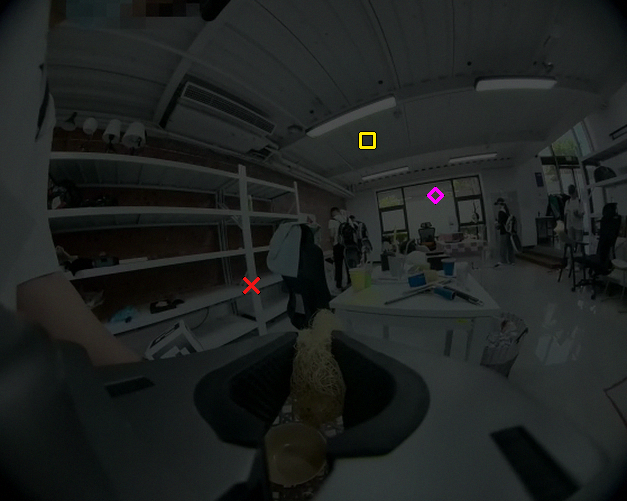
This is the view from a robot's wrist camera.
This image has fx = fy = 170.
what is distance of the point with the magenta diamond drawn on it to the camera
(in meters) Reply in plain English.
About 4.19 m.
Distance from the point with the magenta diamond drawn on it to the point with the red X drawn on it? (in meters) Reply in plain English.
5.29 m
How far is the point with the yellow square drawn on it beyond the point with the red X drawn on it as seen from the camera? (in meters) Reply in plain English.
By about 1.08 m.
